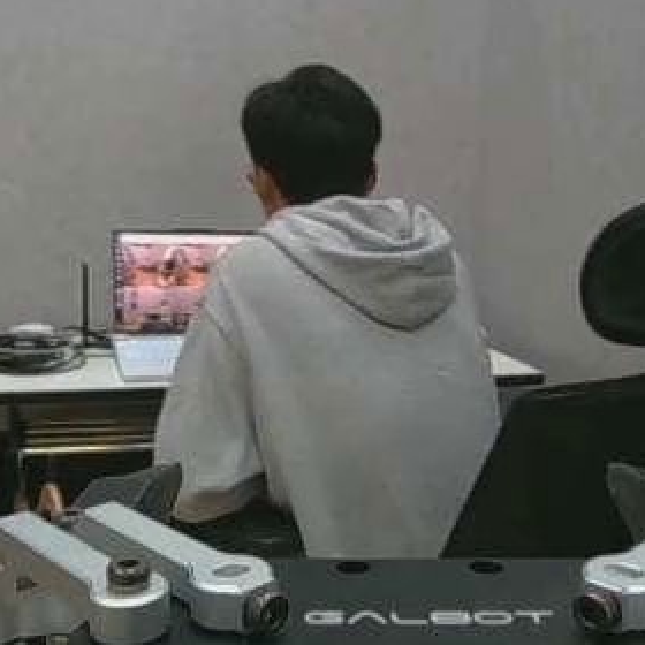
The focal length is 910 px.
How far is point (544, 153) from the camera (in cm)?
201.4
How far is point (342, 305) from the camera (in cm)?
111.5
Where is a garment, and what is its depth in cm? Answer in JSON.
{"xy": [335, 395], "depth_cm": 108.4}
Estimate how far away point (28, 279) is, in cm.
203.7
